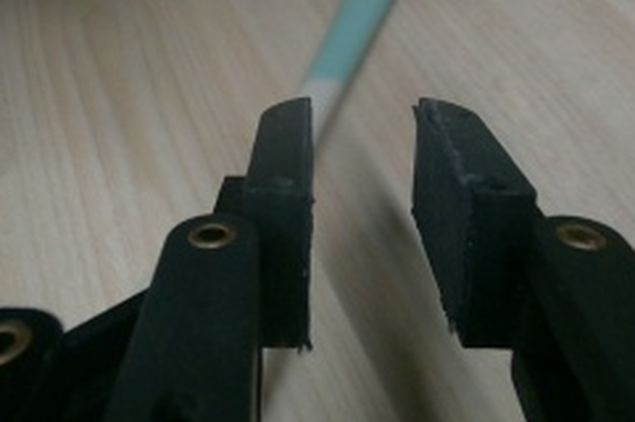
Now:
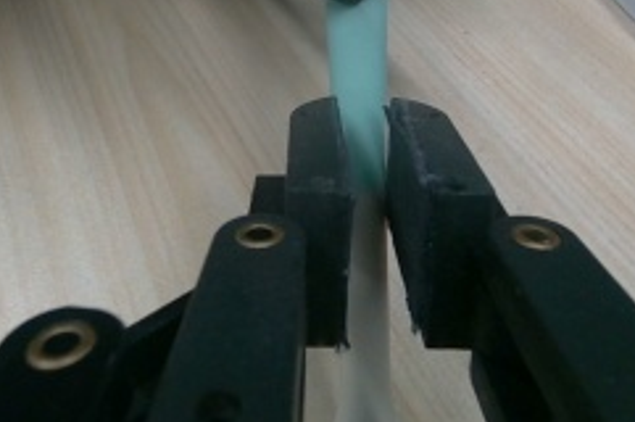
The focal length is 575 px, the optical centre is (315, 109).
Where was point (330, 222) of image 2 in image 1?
on the gripper
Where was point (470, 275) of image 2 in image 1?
on the gripper
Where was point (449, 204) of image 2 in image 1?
on the gripper
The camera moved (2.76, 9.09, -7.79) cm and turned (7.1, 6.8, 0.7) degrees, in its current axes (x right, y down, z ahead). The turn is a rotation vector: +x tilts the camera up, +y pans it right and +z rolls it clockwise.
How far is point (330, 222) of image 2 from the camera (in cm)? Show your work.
Same point in image 1: it moves with the camera, so can't triangulate
Depth by eye ≈ 6.6 cm
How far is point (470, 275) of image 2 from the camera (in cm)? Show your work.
Same point in image 1: it moves with the camera, so can't triangulate
Depth by eye ≈ 6.8 cm
